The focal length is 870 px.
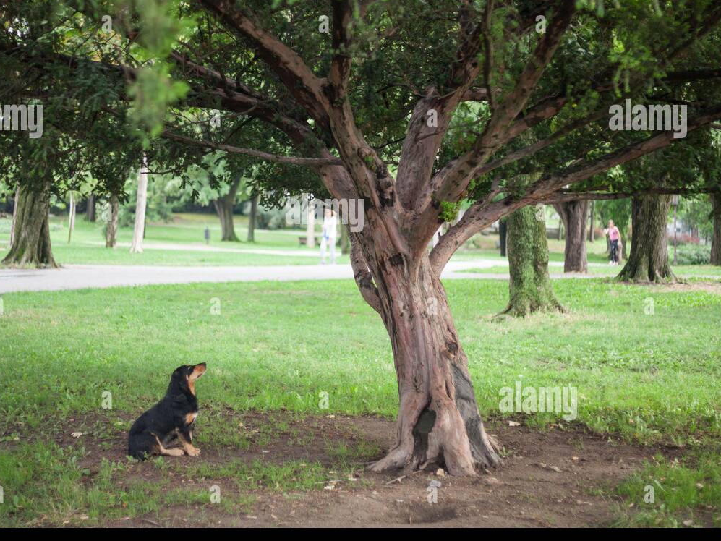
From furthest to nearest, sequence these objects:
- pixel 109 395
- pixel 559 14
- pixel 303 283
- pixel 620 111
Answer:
pixel 303 283
pixel 109 395
pixel 620 111
pixel 559 14

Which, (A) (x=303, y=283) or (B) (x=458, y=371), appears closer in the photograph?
(B) (x=458, y=371)

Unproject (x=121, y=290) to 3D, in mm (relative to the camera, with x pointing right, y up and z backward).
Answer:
(-5750, -479, -20708)

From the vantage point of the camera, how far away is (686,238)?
58.5 metres

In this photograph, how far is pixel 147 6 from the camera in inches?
136

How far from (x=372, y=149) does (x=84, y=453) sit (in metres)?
3.69

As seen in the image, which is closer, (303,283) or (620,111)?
(620,111)

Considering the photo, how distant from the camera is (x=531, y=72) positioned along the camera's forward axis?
6.33 metres

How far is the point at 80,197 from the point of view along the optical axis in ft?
131

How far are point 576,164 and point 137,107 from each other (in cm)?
503

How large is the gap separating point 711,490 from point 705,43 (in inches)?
142

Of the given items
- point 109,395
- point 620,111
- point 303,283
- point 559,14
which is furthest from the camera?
point 303,283

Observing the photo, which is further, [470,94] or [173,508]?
[470,94]

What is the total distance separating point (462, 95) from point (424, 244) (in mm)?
1375

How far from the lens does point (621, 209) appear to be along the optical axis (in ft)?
130

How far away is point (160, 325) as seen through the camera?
1572cm

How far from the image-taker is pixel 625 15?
20.9ft

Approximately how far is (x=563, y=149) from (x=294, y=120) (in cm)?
257

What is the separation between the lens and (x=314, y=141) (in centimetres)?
772

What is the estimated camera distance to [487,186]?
8641 millimetres

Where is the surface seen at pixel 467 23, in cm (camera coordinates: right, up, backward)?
(92, 212, -744)

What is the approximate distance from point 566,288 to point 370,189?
51.1ft

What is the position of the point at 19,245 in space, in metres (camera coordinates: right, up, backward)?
(-10.42, 0.76, -26.16)
